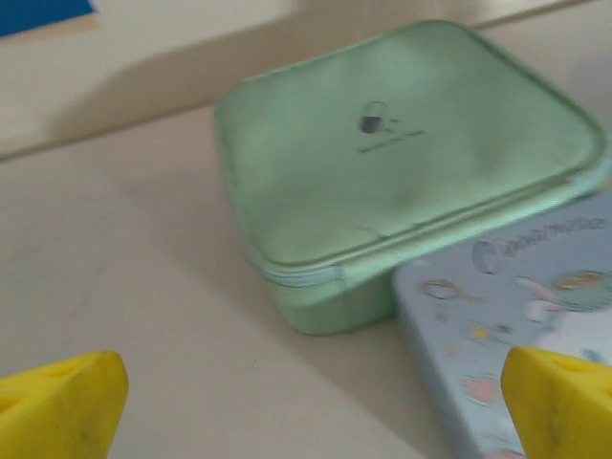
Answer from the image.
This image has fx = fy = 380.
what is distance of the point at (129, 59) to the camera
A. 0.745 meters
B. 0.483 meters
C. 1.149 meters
B

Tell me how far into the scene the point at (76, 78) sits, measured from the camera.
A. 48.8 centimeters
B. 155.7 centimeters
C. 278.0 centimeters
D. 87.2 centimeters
A

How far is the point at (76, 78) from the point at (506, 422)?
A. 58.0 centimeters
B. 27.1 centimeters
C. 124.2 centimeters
A

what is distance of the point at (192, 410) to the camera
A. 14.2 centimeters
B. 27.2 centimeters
B

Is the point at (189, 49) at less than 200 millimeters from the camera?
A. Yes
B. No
B

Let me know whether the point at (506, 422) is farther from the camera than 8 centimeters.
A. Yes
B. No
A

